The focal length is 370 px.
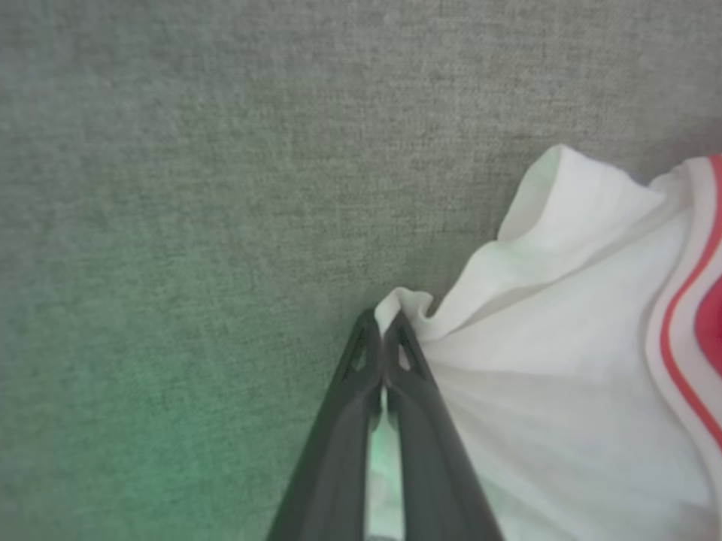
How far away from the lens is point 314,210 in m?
0.081

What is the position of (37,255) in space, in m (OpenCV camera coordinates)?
(-0.063, -0.003, 0.074)

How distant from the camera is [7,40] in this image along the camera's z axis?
6.6 cm

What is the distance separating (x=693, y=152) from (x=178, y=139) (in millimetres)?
130

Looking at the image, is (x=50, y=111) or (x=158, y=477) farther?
(x=158, y=477)

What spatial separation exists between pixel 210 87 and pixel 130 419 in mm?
74

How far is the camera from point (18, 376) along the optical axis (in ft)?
0.259

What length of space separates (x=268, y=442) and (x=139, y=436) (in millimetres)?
28

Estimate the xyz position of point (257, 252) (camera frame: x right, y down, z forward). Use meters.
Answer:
(-0.022, -0.004, 0.081)

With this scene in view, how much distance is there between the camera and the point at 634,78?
86 mm

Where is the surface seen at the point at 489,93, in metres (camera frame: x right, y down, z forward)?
(0.030, -0.041, 0.082)

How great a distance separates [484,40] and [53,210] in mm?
96

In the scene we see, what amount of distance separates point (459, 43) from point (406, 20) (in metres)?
0.013

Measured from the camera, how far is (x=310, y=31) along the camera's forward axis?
7.3 centimetres

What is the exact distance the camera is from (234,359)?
3.38 inches

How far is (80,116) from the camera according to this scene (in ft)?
0.230

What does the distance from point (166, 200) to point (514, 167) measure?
0.077m

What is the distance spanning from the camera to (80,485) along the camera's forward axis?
0.087 metres

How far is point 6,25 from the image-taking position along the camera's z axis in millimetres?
65
